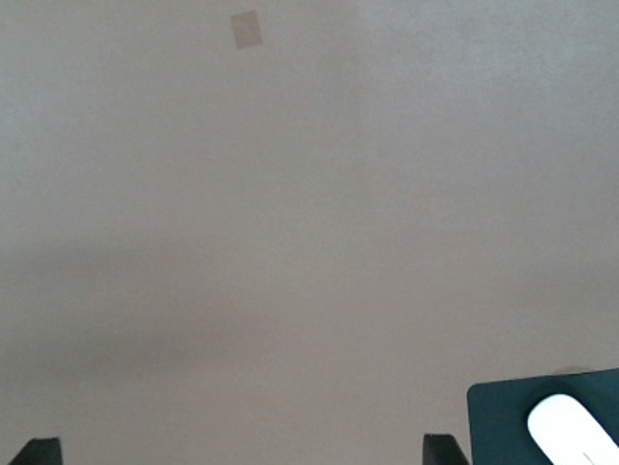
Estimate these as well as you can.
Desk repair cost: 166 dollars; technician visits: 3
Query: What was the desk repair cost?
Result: 166 dollars
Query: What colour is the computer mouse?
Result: White
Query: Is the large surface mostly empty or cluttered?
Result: Empty
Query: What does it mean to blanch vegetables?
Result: Boil briefly, then chill quickly
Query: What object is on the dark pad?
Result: Mouse
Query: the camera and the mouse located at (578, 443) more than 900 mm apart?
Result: Nope
